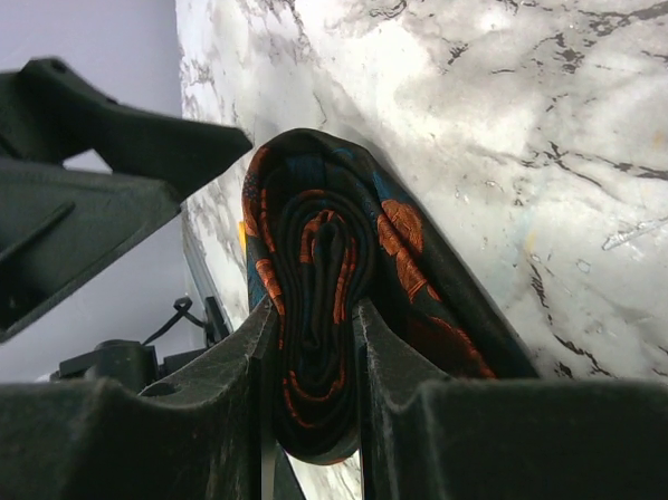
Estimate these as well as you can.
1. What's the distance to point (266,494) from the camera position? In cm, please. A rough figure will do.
10 cm.
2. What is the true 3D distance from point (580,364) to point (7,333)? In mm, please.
181 mm.
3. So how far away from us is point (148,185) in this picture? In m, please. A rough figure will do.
0.15 m.
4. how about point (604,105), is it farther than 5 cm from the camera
Yep.
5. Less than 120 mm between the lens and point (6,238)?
Nope.
